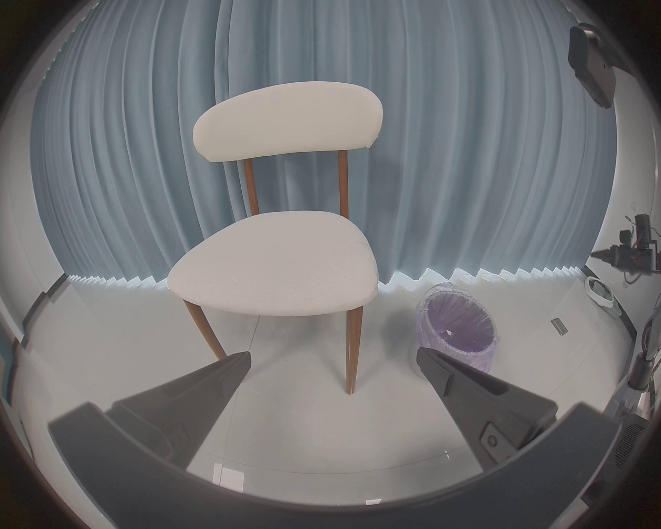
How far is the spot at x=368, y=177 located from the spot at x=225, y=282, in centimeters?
61.4cm or so.
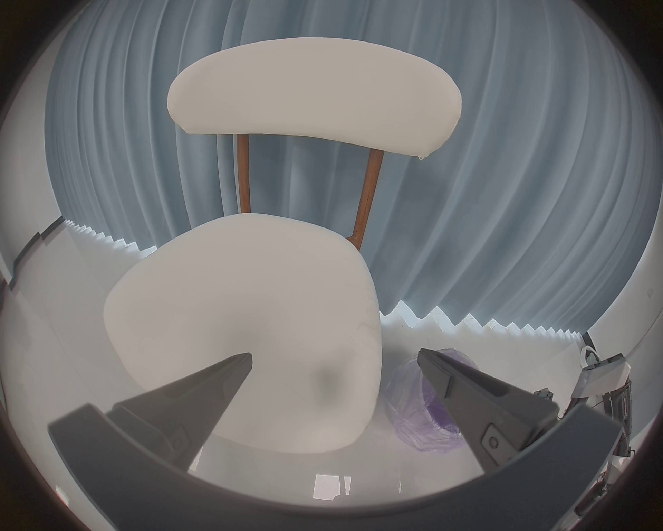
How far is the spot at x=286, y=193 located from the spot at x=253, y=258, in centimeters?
27.5cm or so.
